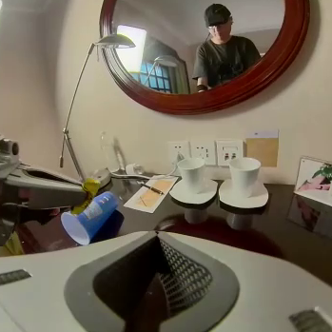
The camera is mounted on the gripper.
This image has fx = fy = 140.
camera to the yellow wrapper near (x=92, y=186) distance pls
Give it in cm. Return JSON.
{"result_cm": 17.7}
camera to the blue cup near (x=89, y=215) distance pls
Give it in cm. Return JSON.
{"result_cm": 31.4}
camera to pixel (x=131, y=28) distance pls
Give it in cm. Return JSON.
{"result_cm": 41.4}
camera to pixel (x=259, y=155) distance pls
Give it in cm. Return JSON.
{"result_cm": 41.3}
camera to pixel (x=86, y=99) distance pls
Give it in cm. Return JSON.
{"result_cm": 69.9}
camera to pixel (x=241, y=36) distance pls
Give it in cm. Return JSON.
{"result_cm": 28.9}
